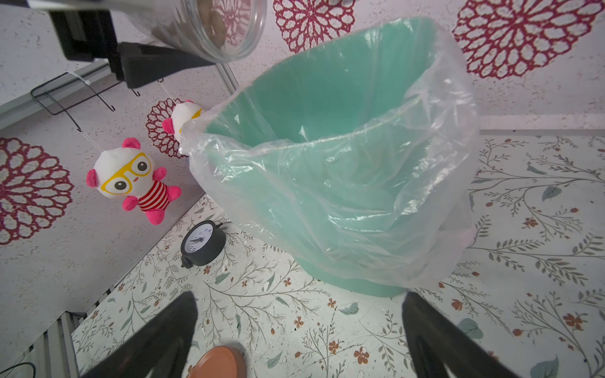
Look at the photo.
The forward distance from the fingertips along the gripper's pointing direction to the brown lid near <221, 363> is 97 millimeters.
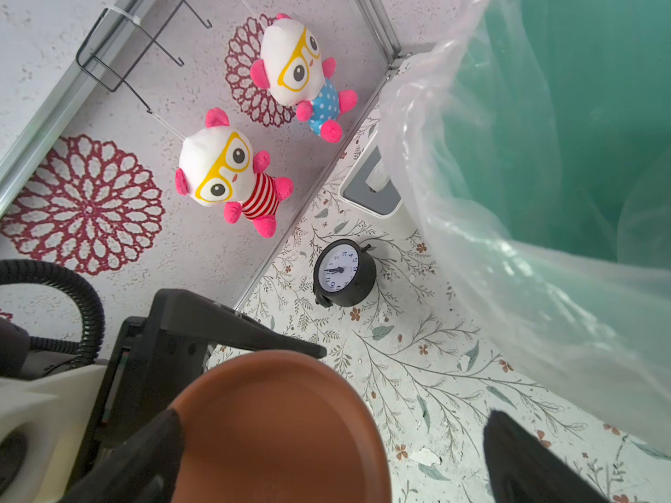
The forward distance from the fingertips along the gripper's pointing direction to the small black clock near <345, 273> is 319 millimeters.
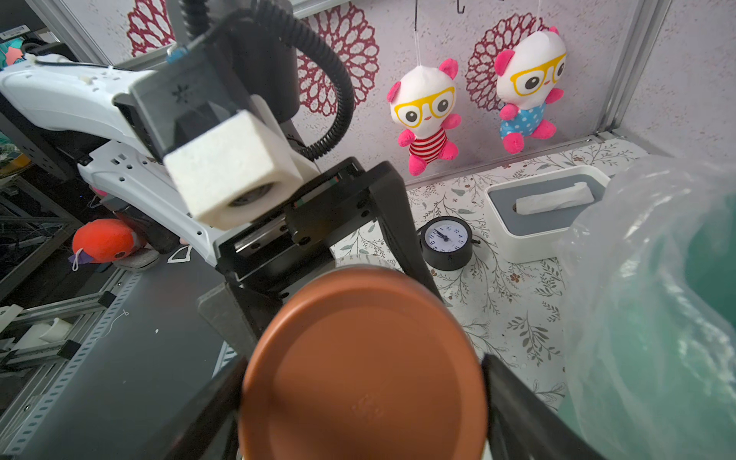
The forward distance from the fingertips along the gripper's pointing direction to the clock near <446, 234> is 336 millimeters.
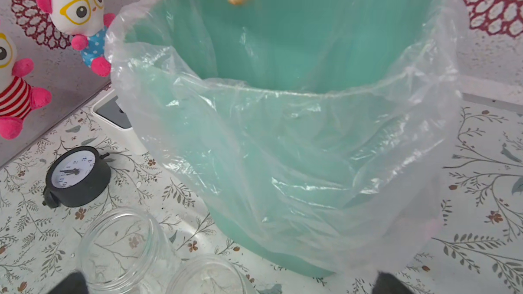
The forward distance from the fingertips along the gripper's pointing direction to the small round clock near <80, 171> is 320 millimeters.
